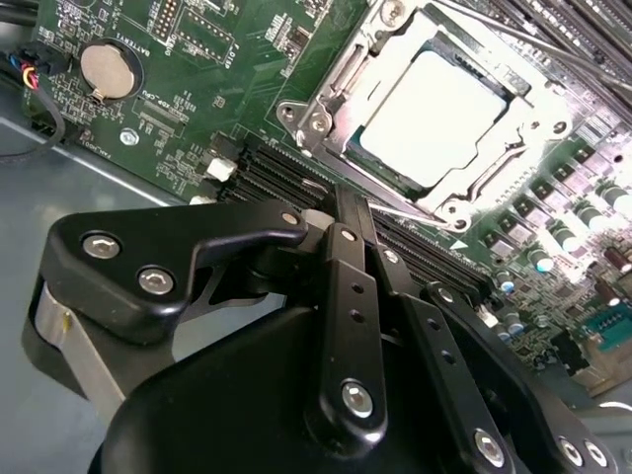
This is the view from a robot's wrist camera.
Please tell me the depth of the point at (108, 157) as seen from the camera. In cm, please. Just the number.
17.3
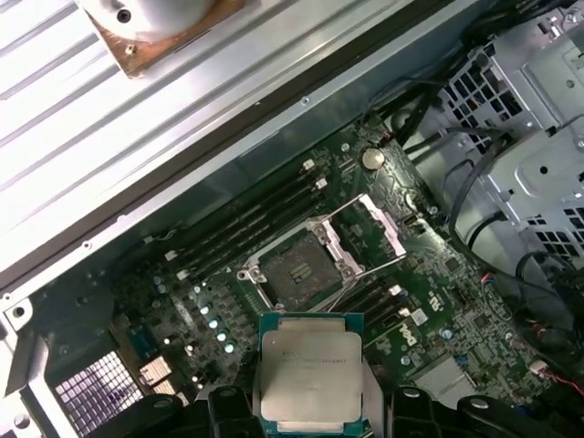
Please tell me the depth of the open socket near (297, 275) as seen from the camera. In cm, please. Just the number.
33.4
